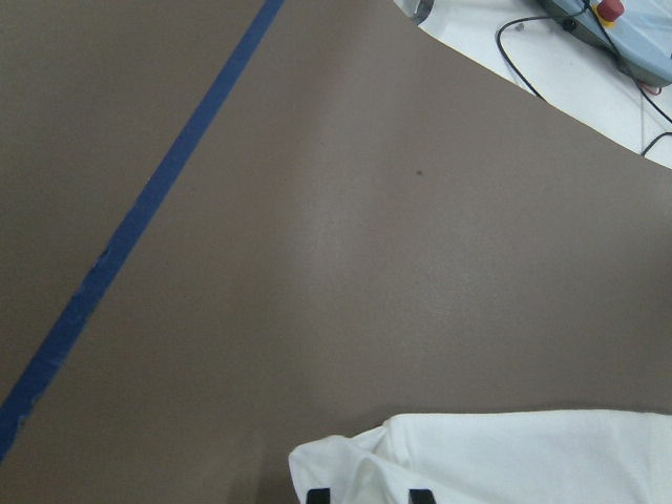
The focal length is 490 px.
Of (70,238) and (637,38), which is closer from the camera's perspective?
(70,238)

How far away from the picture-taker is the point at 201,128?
0.814 feet

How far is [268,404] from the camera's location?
20.6 centimetres

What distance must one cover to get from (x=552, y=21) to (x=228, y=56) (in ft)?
1.64

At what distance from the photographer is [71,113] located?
0.747ft

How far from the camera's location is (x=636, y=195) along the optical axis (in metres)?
0.35

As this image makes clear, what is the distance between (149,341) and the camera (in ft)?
0.66

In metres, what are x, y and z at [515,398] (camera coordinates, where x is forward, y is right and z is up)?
(0.249, 0.091, -0.073)

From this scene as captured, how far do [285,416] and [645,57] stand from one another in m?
0.63

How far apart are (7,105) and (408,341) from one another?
215 mm

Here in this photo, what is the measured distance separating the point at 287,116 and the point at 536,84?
0.38m

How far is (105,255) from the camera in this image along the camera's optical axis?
0.21 m

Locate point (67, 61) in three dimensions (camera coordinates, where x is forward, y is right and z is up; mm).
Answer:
(238, -131, 95)

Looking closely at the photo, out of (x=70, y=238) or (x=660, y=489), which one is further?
(x=660, y=489)

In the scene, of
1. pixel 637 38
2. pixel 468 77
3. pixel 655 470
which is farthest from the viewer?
pixel 637 38

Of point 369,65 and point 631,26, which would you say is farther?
point 631,26

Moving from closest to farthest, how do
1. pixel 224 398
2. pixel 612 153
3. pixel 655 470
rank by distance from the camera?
pixel 224 398 → pixel 655 470 → pixel 612 153

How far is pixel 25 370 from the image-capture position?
7.14 inches

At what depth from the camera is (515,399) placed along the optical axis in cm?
24.8

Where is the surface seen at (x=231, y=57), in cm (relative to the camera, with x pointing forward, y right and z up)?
(27.3, -5.9, 11.1)

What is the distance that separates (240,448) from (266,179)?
12.9 centimetres

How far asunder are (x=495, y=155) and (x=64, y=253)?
0.25 m

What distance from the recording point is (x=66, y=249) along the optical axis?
203 mm
